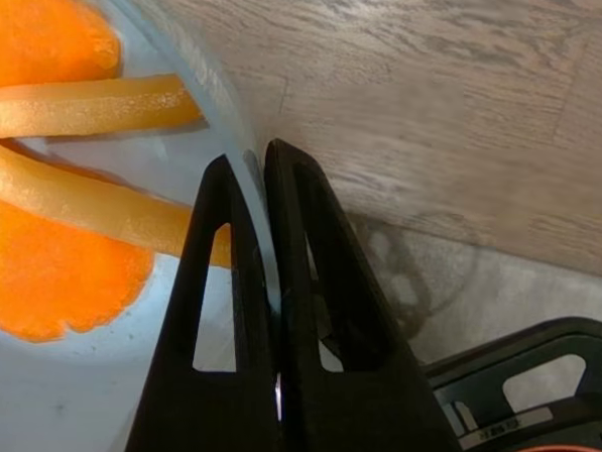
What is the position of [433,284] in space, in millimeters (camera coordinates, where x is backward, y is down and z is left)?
(-855, 72, -160)

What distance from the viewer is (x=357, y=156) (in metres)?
0.798

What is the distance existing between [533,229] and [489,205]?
62 millimetres

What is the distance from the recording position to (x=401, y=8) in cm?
73.7

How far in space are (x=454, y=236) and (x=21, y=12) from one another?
0.753m

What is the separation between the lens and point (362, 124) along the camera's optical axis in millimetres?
785

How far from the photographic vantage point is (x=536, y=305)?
2.834ft

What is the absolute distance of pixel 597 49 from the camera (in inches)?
29.82

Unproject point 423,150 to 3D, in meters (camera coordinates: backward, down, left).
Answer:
(-0.796, -0.090, -0.140)

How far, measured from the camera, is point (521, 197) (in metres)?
0.817

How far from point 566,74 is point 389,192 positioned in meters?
0.233

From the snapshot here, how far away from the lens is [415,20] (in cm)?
74.2

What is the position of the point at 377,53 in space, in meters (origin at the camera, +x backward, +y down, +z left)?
(-0.754, -0.196, -0.084)

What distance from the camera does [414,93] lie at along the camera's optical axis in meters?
0.771

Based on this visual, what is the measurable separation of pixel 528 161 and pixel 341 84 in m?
0.237

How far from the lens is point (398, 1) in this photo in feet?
2.409

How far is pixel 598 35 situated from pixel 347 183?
1.034 feet
